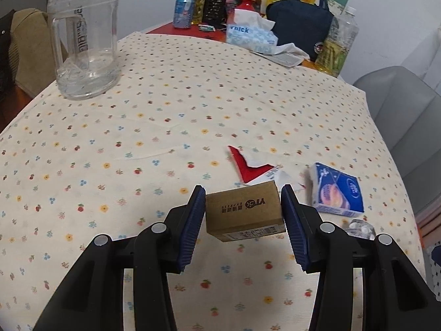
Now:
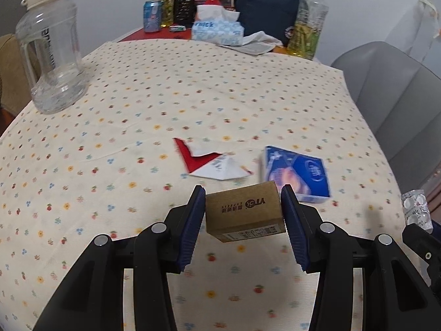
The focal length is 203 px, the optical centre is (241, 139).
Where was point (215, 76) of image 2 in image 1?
[253, 84]
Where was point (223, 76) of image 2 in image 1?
[261, 86]
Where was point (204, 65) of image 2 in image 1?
[241, 71]
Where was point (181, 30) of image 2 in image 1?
[211, 30]
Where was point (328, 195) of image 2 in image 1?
[362, 211]
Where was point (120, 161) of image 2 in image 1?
[167, 163]
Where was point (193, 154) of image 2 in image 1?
[248, 165]
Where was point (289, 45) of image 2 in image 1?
[317, 61]
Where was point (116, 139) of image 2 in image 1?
[160, 139]
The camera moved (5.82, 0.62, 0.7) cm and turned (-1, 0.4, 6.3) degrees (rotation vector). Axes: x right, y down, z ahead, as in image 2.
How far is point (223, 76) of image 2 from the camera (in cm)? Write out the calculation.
Match in image 1: (261, 86)
Lens distortion: small
Corrected for the turn = (261, 86) rotated by (1, -0.4, -6.3) degrees = (254, 80)
Shift in x = 254 − 223 = 31 px
Pixels from centre = 254 − 241 = 13 px
Depth = (focal length × move right − pixels from centre × move ahead) ÷ shift = (203 × 5.82 − 13 × 0.7) ÷ 31 = (1181.46 − 9.1) ÷ 31 = 1172.36 ÷ 31 = 37.8 cm
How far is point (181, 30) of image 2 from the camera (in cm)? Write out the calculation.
Match in image 1: (211, 30)
Lens distortion: too large to triangulate
Depth ≈ 60.6 cm
